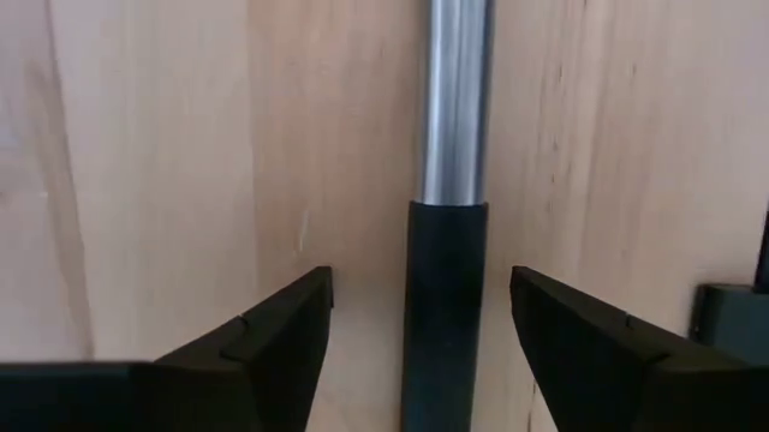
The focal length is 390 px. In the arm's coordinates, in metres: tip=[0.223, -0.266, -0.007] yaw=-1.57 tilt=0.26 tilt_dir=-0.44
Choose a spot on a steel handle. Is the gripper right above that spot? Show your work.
Steel handle: at (453, 95)
Where the gripper would land: (423, 287)
Gap right in the image ≈ 0.004 m
Gap up in the image ≈ 0.050 m
Image right, in the arm's axes = (cos(yaw), sin(yaw)) = (cos(-1.57), sin(-1.57)) = (0.001, -1.000)
Image up, in the arm's axes = (-sin(yaw), cos(yaw)) = (1.000, 0.001)
Move = gap right × image right + gap up × image up = 0.004 × (0.001, -1.000) + 0.050 × (1.000, 0.001) = (0.050, -0.004) m
Goal = tip + move = (0.223, -0.266) + (0.050, -0.004) = (0.273, -0.270) m
Distance to move = √(0.050² + (-0.004)²) = 0.050 m
Lined up (within 0.02 m)? 0.050 ≥ 0.02, so no
